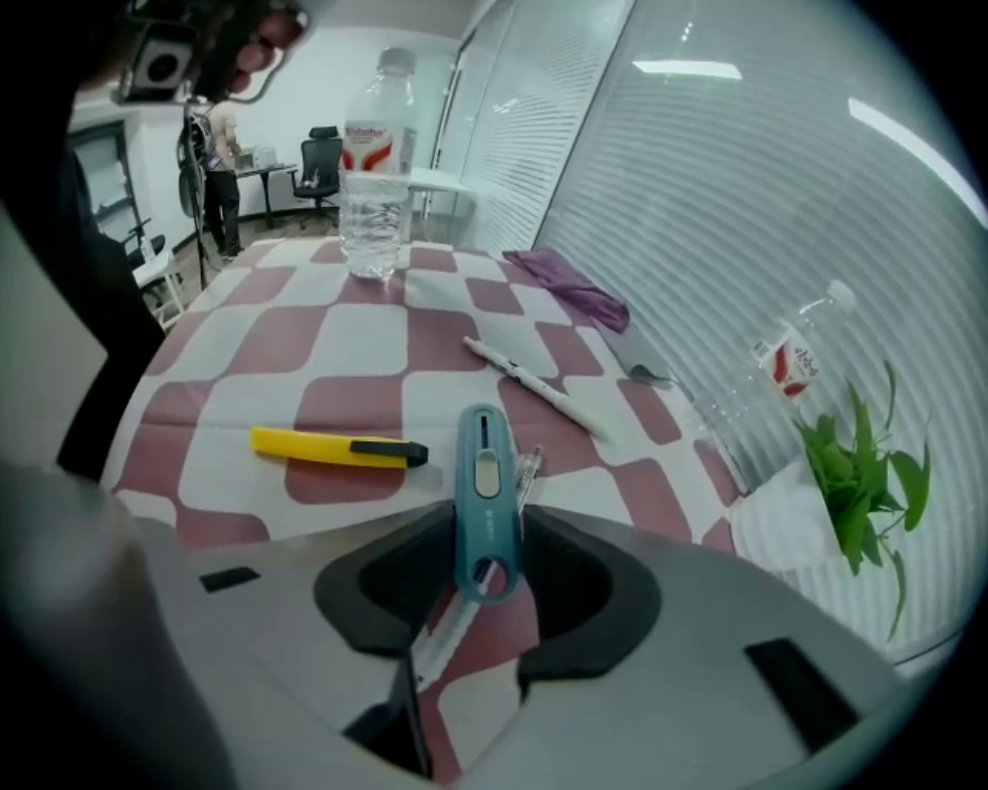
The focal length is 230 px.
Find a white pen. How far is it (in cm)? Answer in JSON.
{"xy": [533, 384], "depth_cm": 18.2}
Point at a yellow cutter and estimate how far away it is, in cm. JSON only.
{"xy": [332, 449], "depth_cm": 10.4}
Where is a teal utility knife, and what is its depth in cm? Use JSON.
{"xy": [487, 465], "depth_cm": 12.0}
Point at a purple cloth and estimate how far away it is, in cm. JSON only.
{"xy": [571, 286], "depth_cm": 31.9}
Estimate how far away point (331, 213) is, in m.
2.360
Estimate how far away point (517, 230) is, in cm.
67.5
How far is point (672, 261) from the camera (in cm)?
29.8
